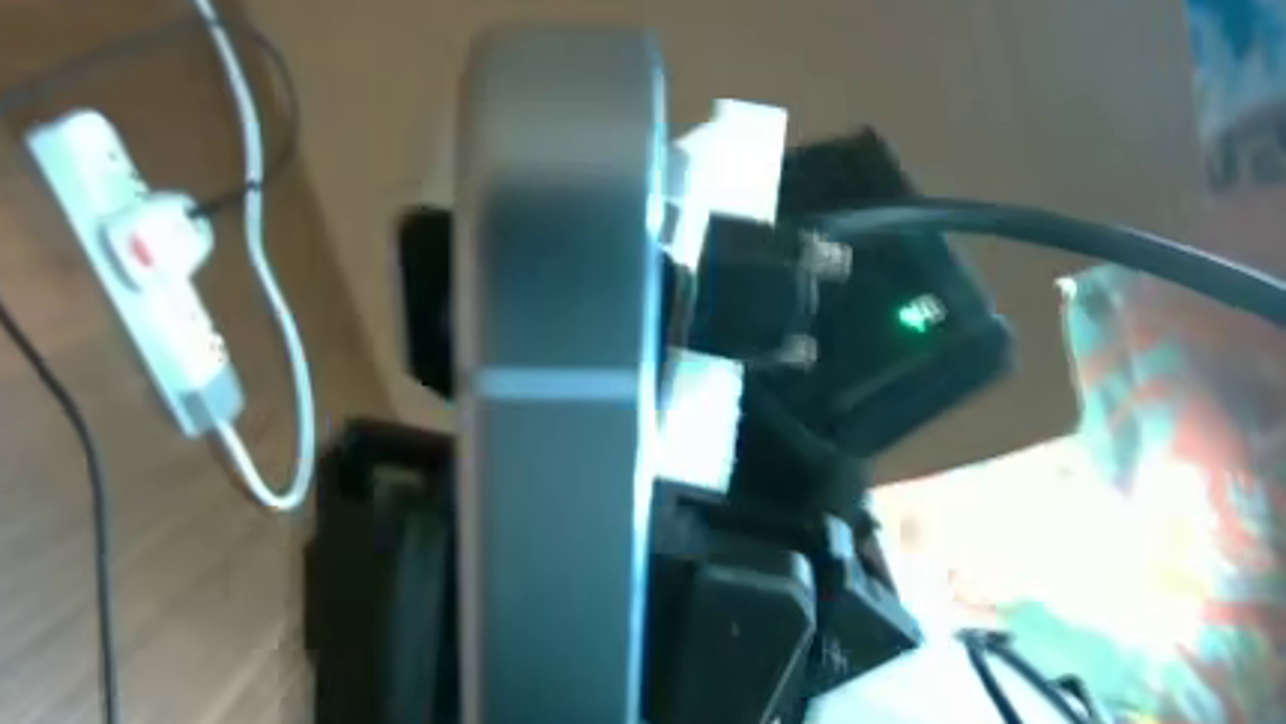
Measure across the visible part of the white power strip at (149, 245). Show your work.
True span ≈ 20.8 cm
Endpoints: (79, 113), (238, 414)
Span in the image = √((238 − 79)² + (414 − 113)²) = 340 px
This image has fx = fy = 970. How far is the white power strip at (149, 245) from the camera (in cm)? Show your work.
Depth = focal length × true span / span in the image = 970 × 20.8 / 340 = 59.3 cm
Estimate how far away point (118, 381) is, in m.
0.57
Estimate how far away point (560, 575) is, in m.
0.06
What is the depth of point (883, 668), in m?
0.32
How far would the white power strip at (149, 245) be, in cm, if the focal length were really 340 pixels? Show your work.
Depth = focal length × true span / span in the image = 340 × 20.8 / 340 = 20.8 cm
